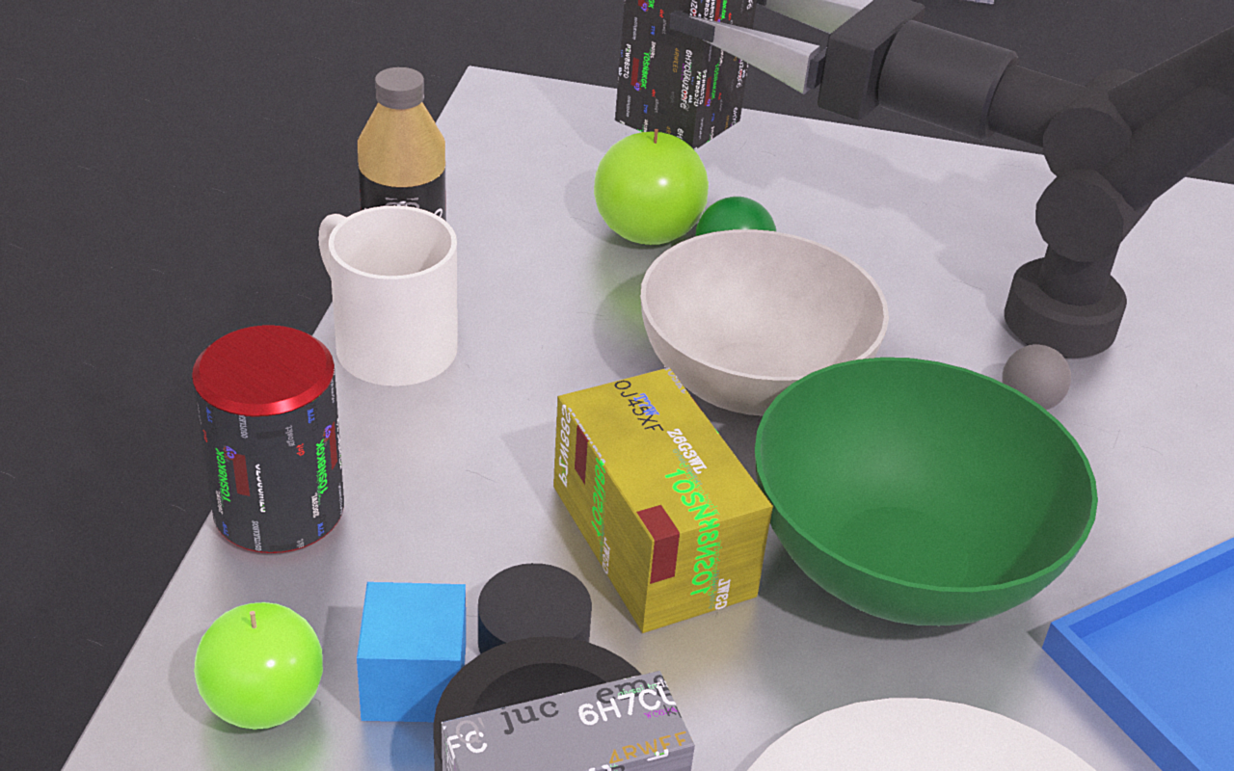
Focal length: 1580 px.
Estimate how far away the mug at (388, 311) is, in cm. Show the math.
Actual span ≈ 11.4 cm
Edge pixels: (387, 206), (389, 384)
Span in the image = √((389 − 387)² + (384 − 206)²) = 178 px
Depth = focal length × actual span ÷ span in the image = 1580 × 11.4 ÷ 178 = 101.2 cm
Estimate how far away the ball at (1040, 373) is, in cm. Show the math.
Actual span ≈ 4.1 cm
Edge pixels: (1011, 355), (1068, 390)
Span in the image = √((1068 − 1011)² + (390 − 355)²) = 67 px
Depth = focal length × actual span ÷ span in the image = 1580 × 4.1 ÷ 67 = 96.7 cm
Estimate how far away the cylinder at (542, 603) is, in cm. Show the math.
Actual span ≈ 5.9 cm
Edge pixels: (478, 611), (590, 598)
Span in the image = √((590 − 478)² + (611 − 598)²) = 113 px
Depth = focal length × actual span ÷ span in the image = 1580 × 5.9 ÷ 113 = 82.5 cm
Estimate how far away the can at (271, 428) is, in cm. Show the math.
Actual span ≈ 12.6 cm
Edge pixels: (256, 326), (289, 551)
Span in the image = √((289 − 256)² + (551 − 326)²) = 227 px
Depth = focal length × actual span ÷ span in the image = 1580 × 12.6 ÷ 227 = 87.7 cm
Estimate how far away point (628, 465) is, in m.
0.847
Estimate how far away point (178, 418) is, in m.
2.020
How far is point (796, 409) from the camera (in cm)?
91.5
